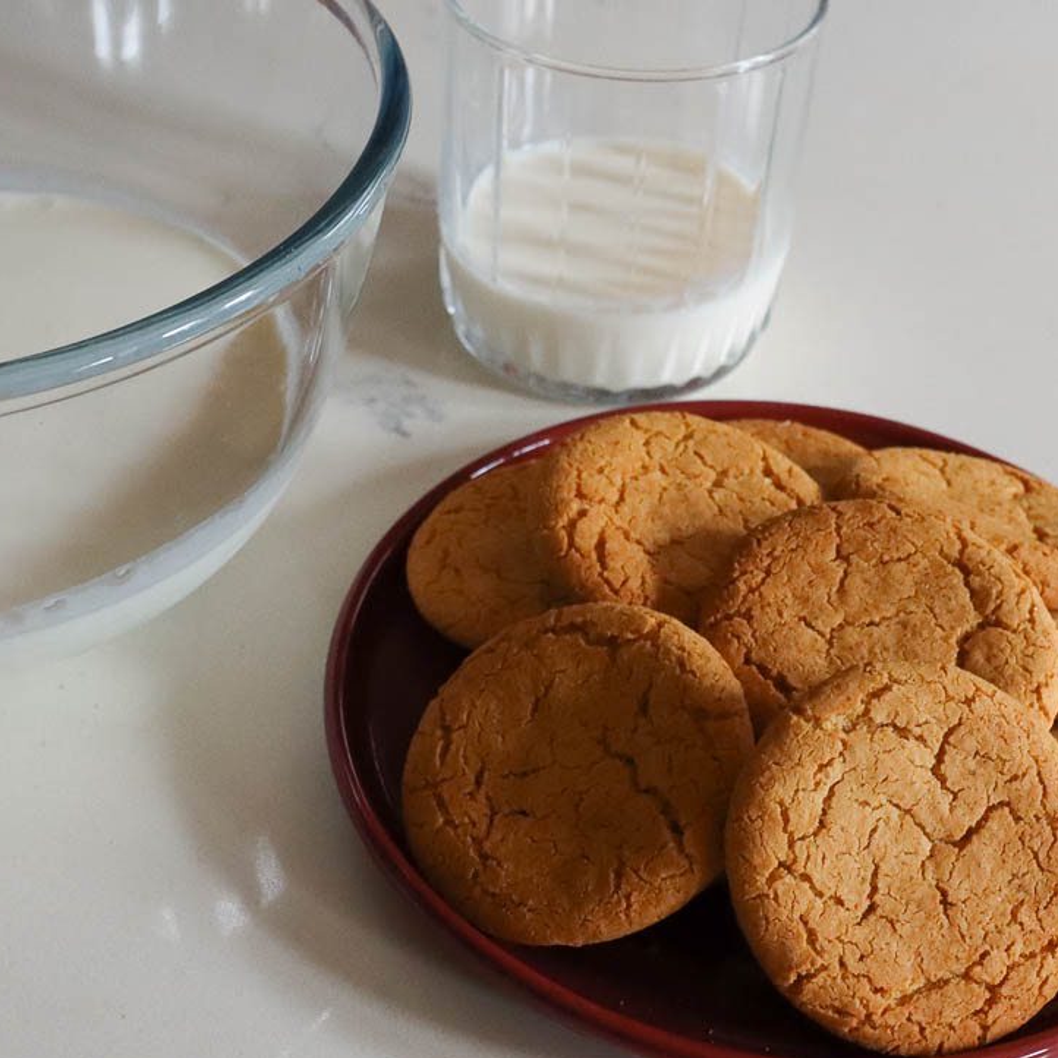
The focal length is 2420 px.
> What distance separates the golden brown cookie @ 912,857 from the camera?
about 442 mm
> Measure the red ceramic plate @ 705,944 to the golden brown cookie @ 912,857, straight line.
about 44 mm
